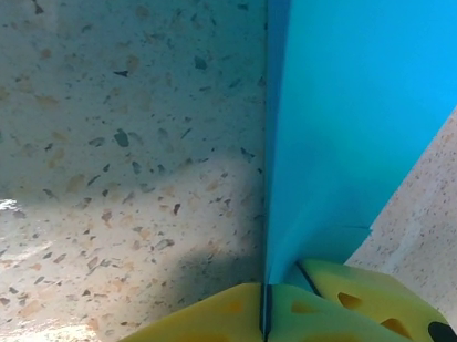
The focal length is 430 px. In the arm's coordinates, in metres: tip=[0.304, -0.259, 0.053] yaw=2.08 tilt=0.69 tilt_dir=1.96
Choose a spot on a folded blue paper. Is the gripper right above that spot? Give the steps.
Folded blue paper: pixel (383, 50)
Spot straight below the gripper: (171, 208)
Gap right in the picture ≈ 0.079 m
Gap up in the picture ≈ 0.030 m
Picture right, in the arm's axes = (cos(yaw), sin(yaw)) = (cos(2.08), sin(2.08)) = (-0.487, 0.873)
Picture up, in the arm's axes = (-sin(yaw), cos(yaw)) = (-0.873, -0.487)
Move = gap right × picture right + gap up × picture up = 0.079 × (-0.487, 0.873) + 0.030 × (-0.873, -0.487) = (-0.065, 0.054) m
New position = tip + move = (0.304, -0.259) + (-0.065, 0.054) = (0.239, -0.205) m
Length of the move = √((-0.065)² + 0.054²) = 0.085 m
Lined up (within 0.02 m)? 0.085 ≥ 0.02, so no
